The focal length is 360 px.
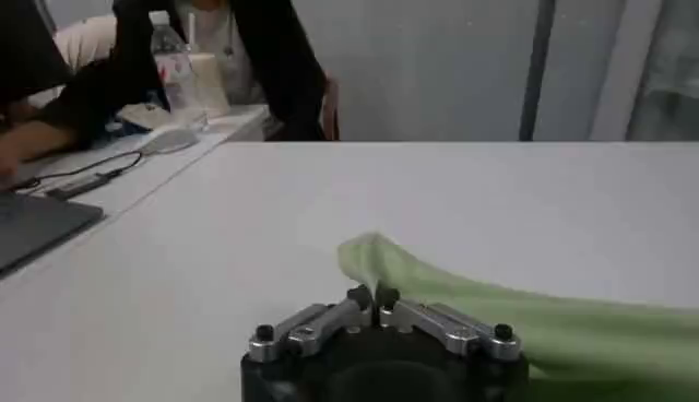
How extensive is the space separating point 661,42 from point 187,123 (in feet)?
5.097

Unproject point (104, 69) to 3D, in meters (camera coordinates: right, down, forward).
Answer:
(-0.538, -0.298, 0.781)

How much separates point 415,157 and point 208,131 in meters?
0.457

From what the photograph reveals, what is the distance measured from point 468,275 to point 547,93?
170.5 cm

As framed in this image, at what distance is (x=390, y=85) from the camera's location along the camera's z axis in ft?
5.917

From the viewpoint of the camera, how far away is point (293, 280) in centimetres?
32.6

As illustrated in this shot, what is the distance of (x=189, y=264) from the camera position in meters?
0.355

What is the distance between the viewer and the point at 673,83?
116.7 cm

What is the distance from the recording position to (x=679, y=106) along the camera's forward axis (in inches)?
44.55

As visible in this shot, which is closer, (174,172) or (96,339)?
(96,339)

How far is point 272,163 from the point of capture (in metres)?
0.572

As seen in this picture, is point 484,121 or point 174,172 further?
point 484,121

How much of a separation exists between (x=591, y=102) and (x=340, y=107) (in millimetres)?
1201

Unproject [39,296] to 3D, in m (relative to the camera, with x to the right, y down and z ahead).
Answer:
(-0.286, 0.084, 0.329)

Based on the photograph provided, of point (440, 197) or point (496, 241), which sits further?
point (440, 197)

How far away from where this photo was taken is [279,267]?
0.344 meters

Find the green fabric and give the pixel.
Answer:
(492, 310)

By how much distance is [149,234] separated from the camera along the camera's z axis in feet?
1.350
